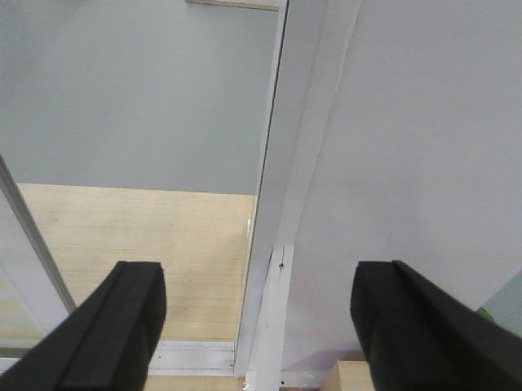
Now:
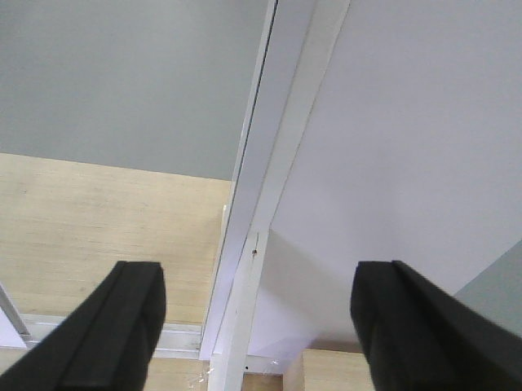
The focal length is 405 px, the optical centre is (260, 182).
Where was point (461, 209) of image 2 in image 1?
[490, 209]
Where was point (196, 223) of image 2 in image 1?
[222, 239]
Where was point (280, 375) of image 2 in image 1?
[317, 389]
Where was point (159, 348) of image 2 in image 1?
[194, 366]
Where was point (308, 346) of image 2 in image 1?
[344, 358]
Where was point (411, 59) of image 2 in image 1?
[424, 61]
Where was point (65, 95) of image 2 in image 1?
[89, 124]
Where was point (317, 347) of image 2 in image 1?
[353, 358]
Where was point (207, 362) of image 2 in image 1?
[242, 378]
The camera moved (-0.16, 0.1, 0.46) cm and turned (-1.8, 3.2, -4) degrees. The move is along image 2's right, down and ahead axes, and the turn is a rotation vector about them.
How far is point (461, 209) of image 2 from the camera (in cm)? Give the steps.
In image 1: (490, 209)
Lens distortion: small
With the camera's turn undone = (490, 209) rotated by (1.8, -3.2, 4) degrees = (459, 210)
Disparity in x = 459 - 461 = -2 px, too small to triangulate
Depth by eye ≈ 57.1 cm
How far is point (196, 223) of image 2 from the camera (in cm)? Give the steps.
In image 1: (222, 239)
Lens distortion: small
With the camera's turn undone = (222, 239) rotated by (1.8, -3.2, 4) degrees = (196, 223)
Disparity in x = 196 - 196 = 0 px, too small to triangulate
Depth by eye ≈ 126.9 cm
